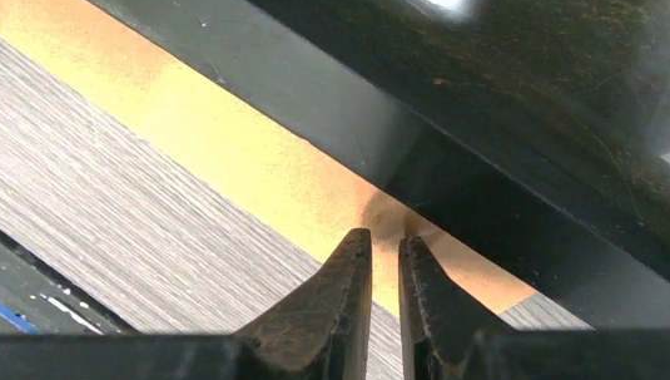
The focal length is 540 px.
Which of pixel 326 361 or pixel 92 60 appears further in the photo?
pixel 92 60

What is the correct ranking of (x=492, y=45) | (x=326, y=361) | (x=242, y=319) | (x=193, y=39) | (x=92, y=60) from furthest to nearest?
(x=242, y=319) → (x=92, y=60) → (x=193, y=39) → (x=492, y=45) → (x=326, y=361)

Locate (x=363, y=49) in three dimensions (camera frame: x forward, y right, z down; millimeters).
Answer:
(111, 6, -29)

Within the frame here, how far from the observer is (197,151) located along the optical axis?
159mm

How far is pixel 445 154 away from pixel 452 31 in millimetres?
24

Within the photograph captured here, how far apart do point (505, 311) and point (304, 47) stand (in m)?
0.096

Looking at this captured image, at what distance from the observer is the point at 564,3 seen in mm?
92

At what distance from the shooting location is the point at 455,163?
110 mm

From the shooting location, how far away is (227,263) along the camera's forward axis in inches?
7.73

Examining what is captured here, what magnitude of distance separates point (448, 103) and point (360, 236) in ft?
0.148

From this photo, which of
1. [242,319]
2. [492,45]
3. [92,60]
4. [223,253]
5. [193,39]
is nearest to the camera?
[492,45]

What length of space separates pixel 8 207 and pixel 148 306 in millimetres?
69

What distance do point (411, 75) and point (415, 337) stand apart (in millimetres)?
54

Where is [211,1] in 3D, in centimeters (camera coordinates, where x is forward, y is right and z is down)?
(11.3, -2.5, -3.8)

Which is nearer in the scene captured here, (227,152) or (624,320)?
(624,320)

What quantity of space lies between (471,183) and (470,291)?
0.045 metres

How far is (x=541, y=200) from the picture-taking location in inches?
4.16

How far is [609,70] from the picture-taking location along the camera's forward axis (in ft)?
0.315

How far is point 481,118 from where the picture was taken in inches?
4.42

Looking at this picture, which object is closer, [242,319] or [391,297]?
[391,297]

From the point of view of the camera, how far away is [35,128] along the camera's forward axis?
0.192m

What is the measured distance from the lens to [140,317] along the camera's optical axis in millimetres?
250

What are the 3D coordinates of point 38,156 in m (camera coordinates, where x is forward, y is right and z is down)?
(0.203, -0.104, -0.012)
